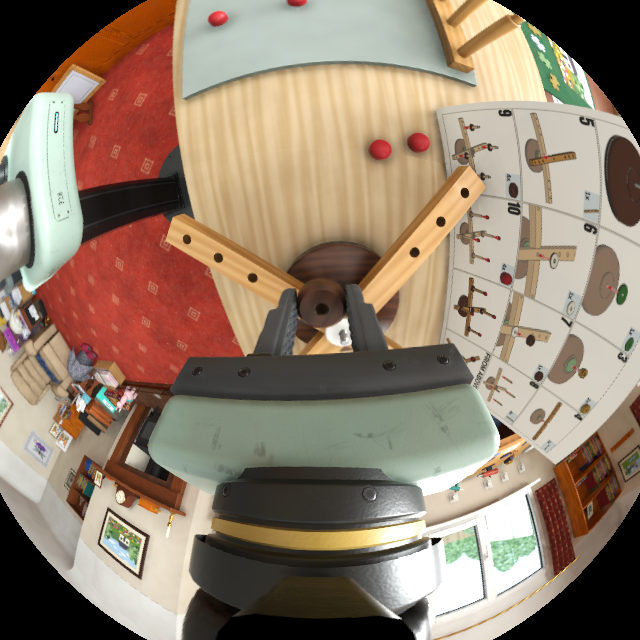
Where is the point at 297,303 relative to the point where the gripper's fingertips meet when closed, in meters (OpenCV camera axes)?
(-0.017, 0.005, -0.014)

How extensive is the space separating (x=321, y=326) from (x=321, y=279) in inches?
1.33

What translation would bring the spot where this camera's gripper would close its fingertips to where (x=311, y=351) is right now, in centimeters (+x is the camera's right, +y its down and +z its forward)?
(-1.1, 5.3, 8.9)

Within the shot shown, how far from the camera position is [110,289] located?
1153mm

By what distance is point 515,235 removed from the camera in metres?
0.153

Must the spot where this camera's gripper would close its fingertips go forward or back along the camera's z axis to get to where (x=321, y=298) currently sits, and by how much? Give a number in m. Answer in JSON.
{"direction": "back", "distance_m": 0.019}

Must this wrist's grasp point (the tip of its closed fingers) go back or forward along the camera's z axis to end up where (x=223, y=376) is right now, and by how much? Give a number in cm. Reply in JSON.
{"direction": "back", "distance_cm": 9.1}

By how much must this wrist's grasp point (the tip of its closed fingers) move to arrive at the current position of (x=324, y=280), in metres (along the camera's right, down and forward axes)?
(0.002, -0.010, -0.017)

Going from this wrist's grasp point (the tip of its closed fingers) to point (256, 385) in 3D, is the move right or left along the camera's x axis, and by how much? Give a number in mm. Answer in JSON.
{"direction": "left", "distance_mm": 22}

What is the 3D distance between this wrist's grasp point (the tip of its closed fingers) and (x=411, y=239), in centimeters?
10.0

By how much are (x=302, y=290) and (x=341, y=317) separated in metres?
0.033

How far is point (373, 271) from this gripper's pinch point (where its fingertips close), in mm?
76

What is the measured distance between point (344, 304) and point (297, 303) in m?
0.032

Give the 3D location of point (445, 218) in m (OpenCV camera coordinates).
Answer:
(0.115, -0.093, 0.163)

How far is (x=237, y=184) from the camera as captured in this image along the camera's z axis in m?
0.211

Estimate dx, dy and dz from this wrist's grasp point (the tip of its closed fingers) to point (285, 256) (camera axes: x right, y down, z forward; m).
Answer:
(-0.044, -0.063, 0.100)

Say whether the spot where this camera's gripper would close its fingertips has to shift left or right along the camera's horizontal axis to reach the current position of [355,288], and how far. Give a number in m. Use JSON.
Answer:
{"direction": "right", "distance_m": 0.023}

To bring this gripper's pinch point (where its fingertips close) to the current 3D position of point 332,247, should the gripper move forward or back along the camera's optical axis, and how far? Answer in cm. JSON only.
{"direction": "forward", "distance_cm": 7.5}

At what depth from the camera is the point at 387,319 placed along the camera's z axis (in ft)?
0.944

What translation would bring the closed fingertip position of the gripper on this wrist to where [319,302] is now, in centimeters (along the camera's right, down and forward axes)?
(-0.2, 0.5, -1.7)
